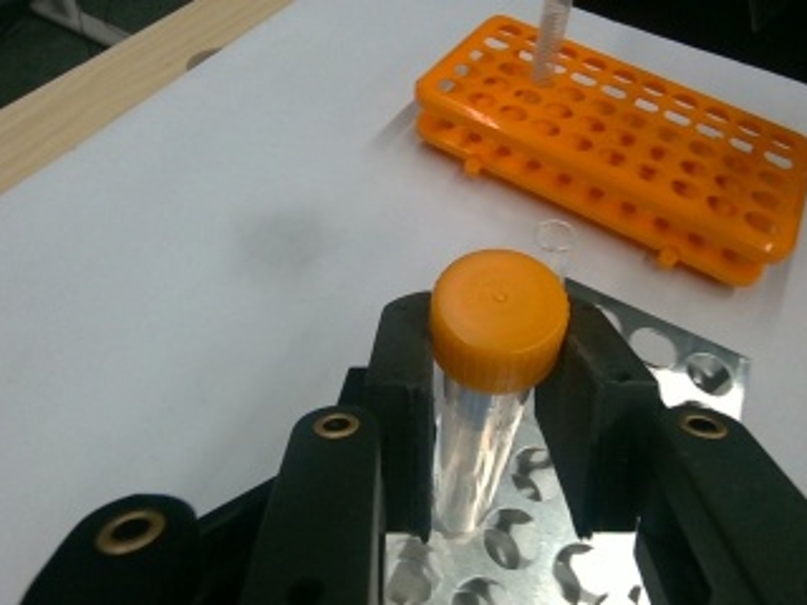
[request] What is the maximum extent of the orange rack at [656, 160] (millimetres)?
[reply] The real-world length of the orange rack at [656, 160] comes to approximately 240 millimetres.
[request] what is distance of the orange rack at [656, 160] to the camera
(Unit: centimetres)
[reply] The camera sees the orange rack at [656, 160] at a depth of 34.2 centimetres.
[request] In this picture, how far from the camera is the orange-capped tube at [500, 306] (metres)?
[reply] From where the picture was taken, the orange-capped tube at [500, 306] is about 0.087 metres away.
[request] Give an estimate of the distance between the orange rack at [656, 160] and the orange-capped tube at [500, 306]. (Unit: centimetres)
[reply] Going straight from the orange rack at [656, 160] to the orange-capped tube at [500, 306] covers 29.9 centimetres.
